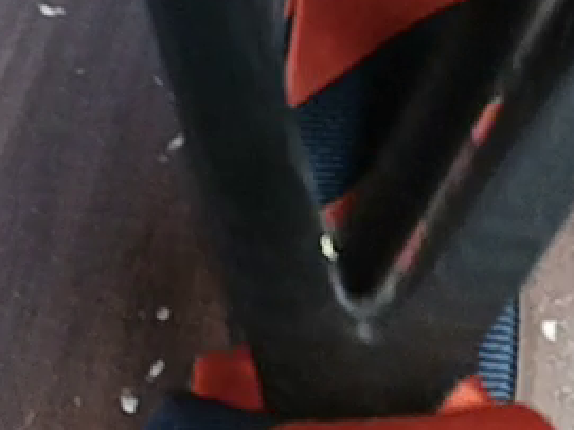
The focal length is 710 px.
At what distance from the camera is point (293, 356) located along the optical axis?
66 mm

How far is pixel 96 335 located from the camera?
0.122 m

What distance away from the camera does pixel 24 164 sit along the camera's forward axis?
0.465 ft

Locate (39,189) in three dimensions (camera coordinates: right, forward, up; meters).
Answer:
(-0.050, 0.138, 0.004)

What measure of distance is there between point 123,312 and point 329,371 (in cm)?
6.4

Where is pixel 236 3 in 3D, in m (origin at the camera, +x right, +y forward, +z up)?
(-0.004, 0.049, 0.015)

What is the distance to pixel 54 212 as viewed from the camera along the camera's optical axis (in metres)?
0.135

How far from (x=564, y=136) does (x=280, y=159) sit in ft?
0.075

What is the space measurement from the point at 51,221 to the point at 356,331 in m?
0.086

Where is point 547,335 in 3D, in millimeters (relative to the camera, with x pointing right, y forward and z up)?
(42, 111, -21)

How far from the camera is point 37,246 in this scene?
13.2 cm

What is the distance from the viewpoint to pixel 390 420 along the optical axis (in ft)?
0.228

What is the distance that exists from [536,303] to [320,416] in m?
0.058

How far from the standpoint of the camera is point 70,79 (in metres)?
0.151

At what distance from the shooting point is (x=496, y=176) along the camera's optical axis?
0.186 ft

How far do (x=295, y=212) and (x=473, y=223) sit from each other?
0.015 m

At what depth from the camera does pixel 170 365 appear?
0.384 ft
